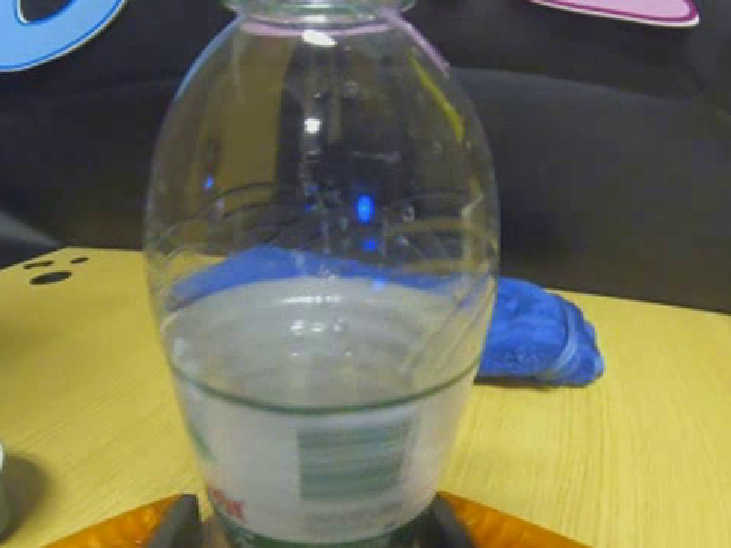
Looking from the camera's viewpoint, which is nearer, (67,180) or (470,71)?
(470,71)

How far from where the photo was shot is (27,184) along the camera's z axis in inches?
20.66

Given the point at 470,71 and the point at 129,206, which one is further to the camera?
the point at 129,206

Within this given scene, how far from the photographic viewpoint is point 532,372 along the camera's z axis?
0.866 feet

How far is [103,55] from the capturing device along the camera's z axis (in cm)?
42.1

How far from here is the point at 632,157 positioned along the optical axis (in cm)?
37.7

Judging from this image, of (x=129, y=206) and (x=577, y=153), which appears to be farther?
(x=129, y=206)

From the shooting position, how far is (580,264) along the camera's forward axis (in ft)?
1.48

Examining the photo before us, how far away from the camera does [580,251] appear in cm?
44.3

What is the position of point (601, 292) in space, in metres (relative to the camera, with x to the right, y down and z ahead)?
(0.268, 0.010, 0.464)

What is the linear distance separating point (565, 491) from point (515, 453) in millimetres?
38

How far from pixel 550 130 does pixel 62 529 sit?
48.8 cm

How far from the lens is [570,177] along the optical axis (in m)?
0.40

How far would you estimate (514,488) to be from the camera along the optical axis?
18.4 cm

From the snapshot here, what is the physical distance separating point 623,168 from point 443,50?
0.21 m

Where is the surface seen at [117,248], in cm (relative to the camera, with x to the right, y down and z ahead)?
(-36.3, -5.8, 60.9)

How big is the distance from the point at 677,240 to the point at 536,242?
17.5cm
